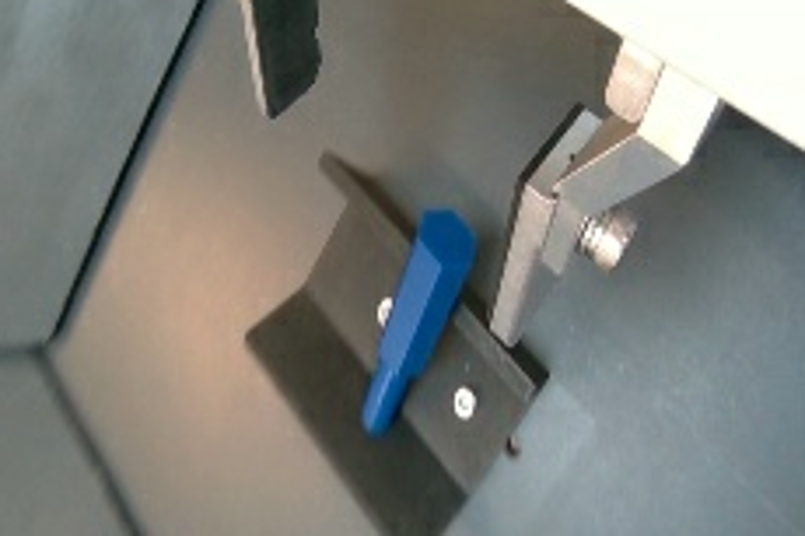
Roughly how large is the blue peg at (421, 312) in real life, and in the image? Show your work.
Real span: about 9.8 cm
Edge pixels: (379, 432), (457, 214)
Span in the image = sqrt((457 - 379)^2 + (432 - 214)^2) = 232 px
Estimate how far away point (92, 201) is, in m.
0.36
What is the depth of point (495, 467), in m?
0.26
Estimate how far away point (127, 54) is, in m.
0.34
